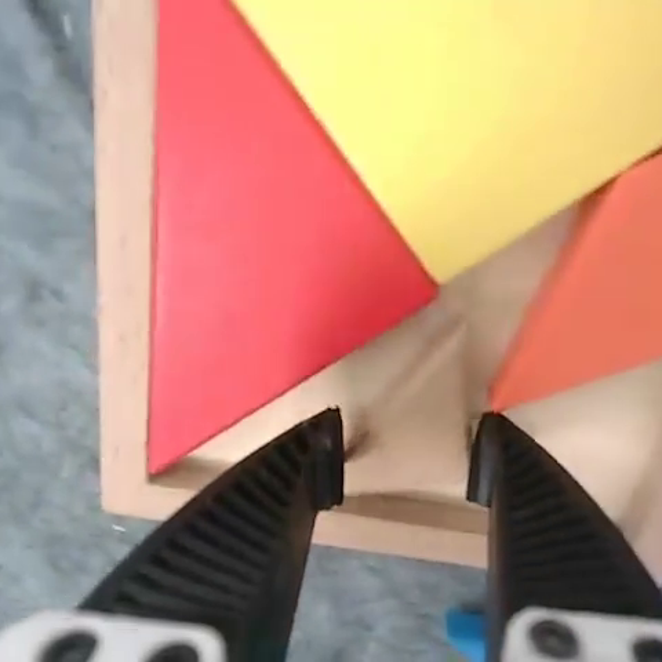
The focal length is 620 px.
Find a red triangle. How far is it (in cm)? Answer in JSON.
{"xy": [255, 247], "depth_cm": 10.7}
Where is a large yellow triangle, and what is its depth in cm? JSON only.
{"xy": [491, 111], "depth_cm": 9.6}
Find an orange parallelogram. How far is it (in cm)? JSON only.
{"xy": [657, 262], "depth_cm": 10.7}
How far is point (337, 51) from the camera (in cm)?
9.3
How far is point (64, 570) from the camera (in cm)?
15.3
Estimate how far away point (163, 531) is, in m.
0.090
